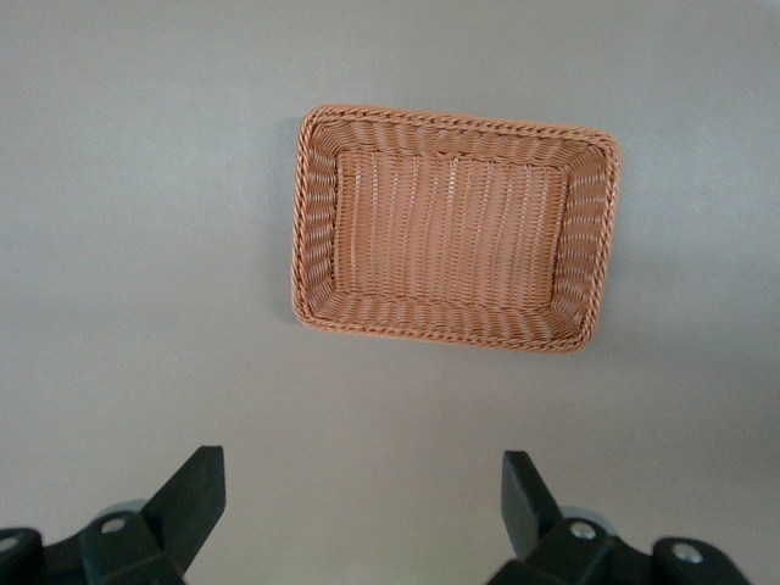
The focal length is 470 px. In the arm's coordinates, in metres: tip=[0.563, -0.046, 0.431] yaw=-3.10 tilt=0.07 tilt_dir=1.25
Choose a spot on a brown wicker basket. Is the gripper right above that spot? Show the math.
Brown wicker basket: pixel (445, 228)
Where the gripper would land: (394, 294)
Offset right in the picture: about 0.063 m
Offset up in the picture: about 0.079 m
Picture right, in the arm's axes = (cos(yaw), sin(yaw)) = (cos(-3.10), sin(-3.10)) = (-0.999, -0.042)
Picture up, in the arm's axes = (-sin(yaw), cos(yaw)) = (0.042, -0.999)
Move = offset right * picture right + offset up * picture up = 0.063 * (-0.999, -0.042) + 0.079 * (0.042, -0.999) = (-0.060, -0.082) m
Goal = tip + move = (0.563, -0.046) + (-0.060, -0.082) = (0.503, -0.128) m
Length of the move = sqrt((-0.060)^2 + (-0.082)^2) = 0.102 m
Lined up (within 0.02 m)? 0.102 >= 0.02, so no
